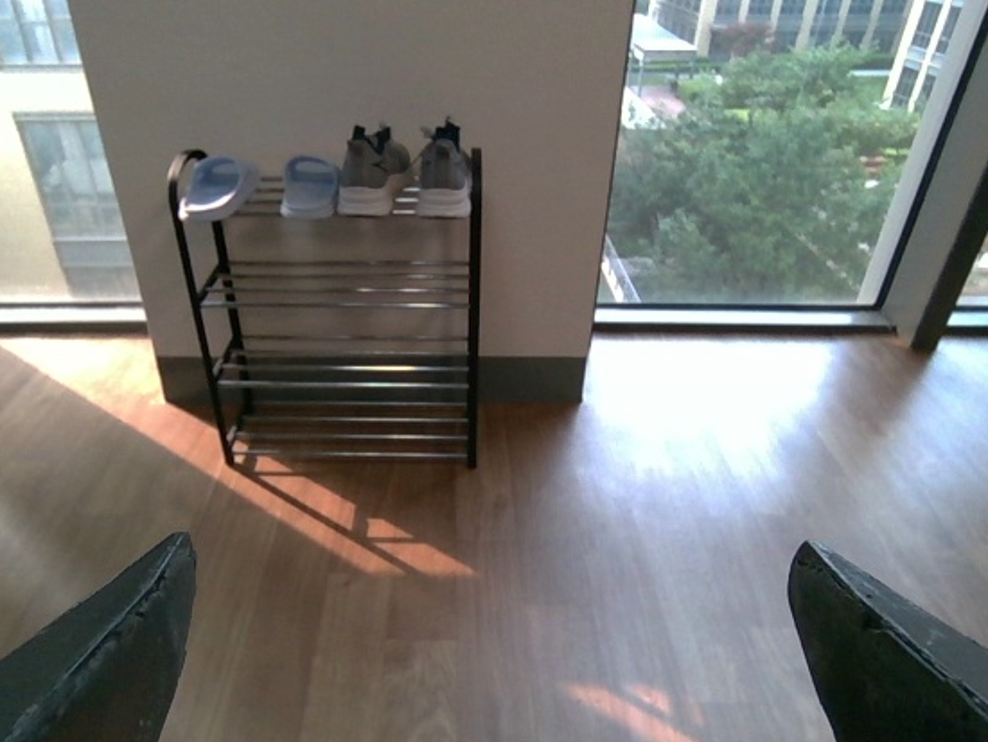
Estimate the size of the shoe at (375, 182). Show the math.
Real size ≈ 12.2 cm
Edges: (375, 135), (375, 214)
Apparent size = 214 - 135 = 79 px
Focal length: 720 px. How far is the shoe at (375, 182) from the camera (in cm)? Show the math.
Depth = focal length · real size / apparent size = 720 · 12.2 / 79 = 111.2 cm
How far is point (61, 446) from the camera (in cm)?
139.8
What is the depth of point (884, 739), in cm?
8.1
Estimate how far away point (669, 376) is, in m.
1.59
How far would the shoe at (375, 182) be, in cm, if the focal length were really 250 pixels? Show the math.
Depth = focal length · real size / apparent size = 250 · 12.2 / 79 = 38.6 cm
